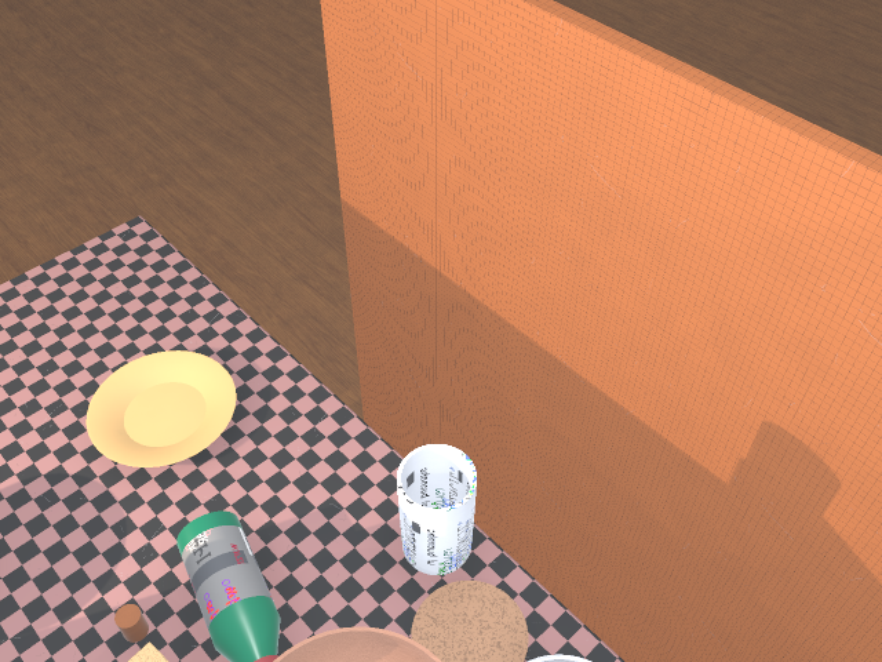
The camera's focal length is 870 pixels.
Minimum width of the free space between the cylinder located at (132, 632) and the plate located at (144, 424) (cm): 13.5
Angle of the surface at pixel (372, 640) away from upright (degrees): 13
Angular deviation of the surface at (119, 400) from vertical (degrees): 64
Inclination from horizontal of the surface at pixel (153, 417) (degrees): 0
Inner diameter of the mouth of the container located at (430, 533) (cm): 5.6
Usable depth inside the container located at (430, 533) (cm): 10.2
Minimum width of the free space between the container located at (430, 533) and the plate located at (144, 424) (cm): 19.6
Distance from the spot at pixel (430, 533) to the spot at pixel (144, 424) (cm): 32.4
